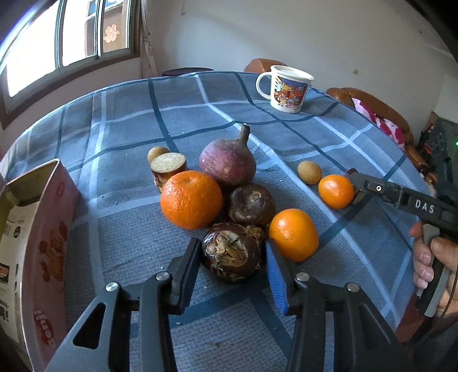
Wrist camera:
Hit the small brown fruit at <309, 171> from its left side, as seen in the image: would it move toward the picture's middle?

no

A curtain is lowered over the photo from its top edge. Which of the small brown fruit at <309, 171> or the dark purple-brown round fruit at <231, 247> gets covered first?

the small brown fruit

If I tell you to grab whichever is farther right in the image, which do you take, the dark purple-brown round fruit at <231, 247> or the small brown fruit at <309, 171>?

the small brown fruit

